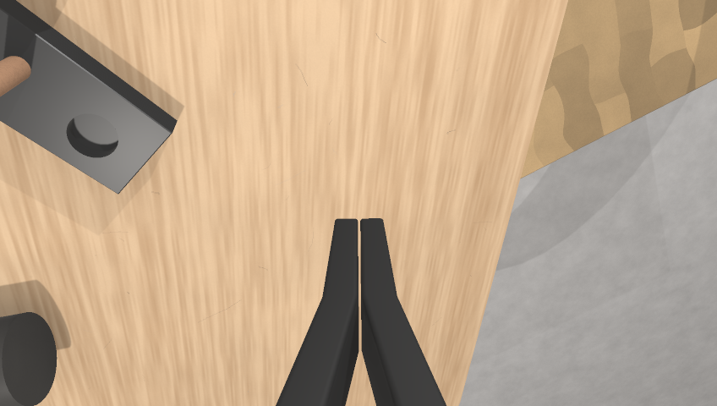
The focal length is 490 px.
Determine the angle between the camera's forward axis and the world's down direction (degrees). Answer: 32
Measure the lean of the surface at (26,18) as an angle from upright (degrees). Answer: 0
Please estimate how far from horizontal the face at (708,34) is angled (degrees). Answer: 0
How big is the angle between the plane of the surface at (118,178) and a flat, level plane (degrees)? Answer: 0
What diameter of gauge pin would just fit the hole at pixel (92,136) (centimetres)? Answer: 2
